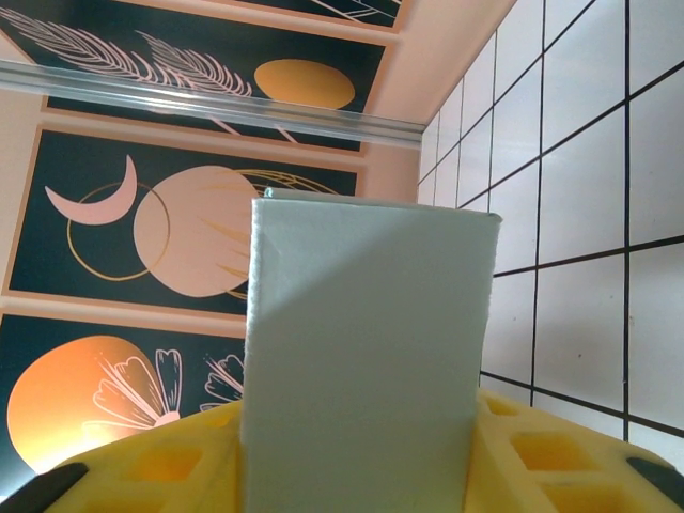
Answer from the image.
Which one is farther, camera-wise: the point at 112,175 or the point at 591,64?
the point at 112,175

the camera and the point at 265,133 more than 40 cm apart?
yes

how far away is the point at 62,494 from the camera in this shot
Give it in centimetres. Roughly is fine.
about 6 cm

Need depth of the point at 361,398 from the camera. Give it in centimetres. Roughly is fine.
about 7 cm

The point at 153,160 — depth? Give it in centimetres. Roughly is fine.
about 81 cm

